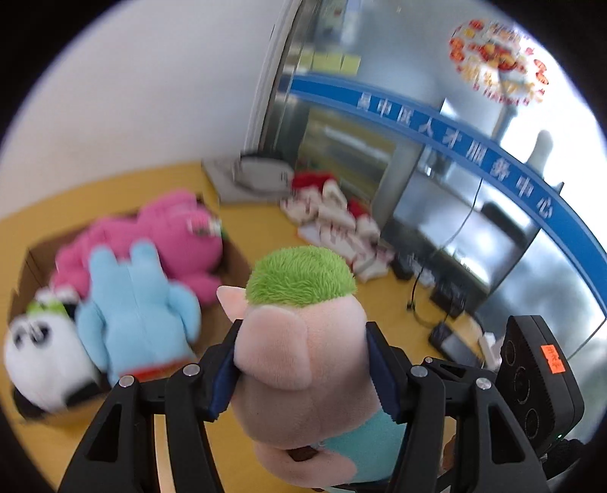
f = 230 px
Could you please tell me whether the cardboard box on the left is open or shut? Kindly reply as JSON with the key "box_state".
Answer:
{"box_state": "open"}
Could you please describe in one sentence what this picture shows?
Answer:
A black gripper is around a plush toy with green fuzzy hair, above a yellow table holding a box of other plush toys, with glass panels behind.
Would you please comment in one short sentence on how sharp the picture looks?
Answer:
The picture looks rather soft and slightly blurry.
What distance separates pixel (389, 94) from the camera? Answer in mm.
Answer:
530mm.
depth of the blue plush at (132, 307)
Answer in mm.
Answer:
210mm.
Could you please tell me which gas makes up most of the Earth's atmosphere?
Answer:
Nitrogen gas
